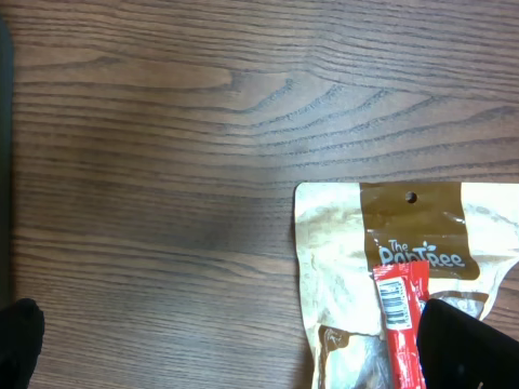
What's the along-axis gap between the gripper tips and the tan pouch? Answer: Approximately 5.2 inches
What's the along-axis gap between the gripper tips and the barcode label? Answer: Approximately 4.0 inches
